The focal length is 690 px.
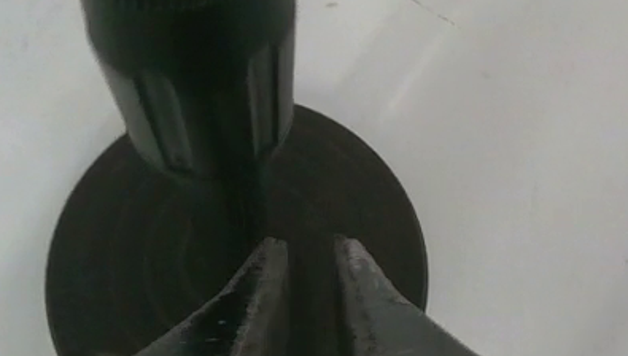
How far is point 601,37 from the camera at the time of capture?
244mm

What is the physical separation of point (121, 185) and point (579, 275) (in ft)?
0.464

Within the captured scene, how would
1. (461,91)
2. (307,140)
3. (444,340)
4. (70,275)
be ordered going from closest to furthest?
(444,340), (70,275), (307,140), (461,91)

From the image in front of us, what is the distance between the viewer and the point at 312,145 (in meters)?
0.211

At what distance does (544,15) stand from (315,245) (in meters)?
0.123

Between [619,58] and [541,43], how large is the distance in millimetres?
28

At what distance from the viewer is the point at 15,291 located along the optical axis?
0.200 metres

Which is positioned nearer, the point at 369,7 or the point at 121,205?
the point at 121,205

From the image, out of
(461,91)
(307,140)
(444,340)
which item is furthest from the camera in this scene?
(461,91)

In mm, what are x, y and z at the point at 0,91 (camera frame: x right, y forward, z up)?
(-103, 223, 29)

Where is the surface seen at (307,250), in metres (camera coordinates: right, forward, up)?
(-0.002, 0.198, -0.021)

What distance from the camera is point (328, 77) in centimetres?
23.1

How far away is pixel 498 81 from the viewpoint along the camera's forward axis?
0.769 feet

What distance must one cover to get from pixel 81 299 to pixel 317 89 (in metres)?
0.100

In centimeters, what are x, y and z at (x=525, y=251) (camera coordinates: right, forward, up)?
(6.6, 21.3, -2.3)

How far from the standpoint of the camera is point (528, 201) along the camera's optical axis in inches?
8.63

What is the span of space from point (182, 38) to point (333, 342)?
126 millimetres

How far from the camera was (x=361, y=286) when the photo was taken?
0.113 meters

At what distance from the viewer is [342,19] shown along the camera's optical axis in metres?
0.240

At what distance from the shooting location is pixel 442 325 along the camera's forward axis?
8.00 inches

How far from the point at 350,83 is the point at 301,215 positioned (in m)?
0.054

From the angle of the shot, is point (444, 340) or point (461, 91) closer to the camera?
point (444, 340)

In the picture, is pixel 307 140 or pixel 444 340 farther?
pixel 307 140
